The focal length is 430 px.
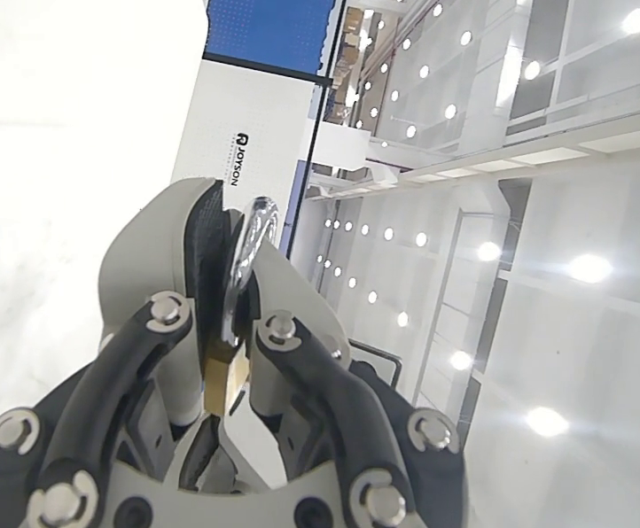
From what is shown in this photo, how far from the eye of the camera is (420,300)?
27.232 feet

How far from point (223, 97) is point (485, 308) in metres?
5.944

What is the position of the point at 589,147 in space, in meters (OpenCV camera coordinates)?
(3.524, -1.546, 6.111)

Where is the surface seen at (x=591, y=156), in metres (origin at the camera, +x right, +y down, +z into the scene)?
(3.753, -1.508, 6.464)

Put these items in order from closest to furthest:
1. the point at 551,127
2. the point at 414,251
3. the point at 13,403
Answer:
1. the point at 13,403
2. the point at 551,127
3. the point at 414,251

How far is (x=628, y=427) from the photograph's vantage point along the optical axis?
573.0 cm

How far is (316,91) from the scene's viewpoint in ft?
10.239

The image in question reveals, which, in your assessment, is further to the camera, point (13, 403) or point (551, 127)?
point (551, 127)

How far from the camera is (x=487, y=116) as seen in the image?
6983 millimetres

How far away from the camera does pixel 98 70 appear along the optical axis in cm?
28.7

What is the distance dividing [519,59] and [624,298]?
3.624 m

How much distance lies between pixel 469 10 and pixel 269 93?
579.4cm

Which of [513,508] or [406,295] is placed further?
[406,295]

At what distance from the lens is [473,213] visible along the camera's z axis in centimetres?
779.5

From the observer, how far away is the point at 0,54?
6.76 inches

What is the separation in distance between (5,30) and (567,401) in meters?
7.306

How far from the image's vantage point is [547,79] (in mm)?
6332

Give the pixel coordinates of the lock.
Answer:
(222, 380)
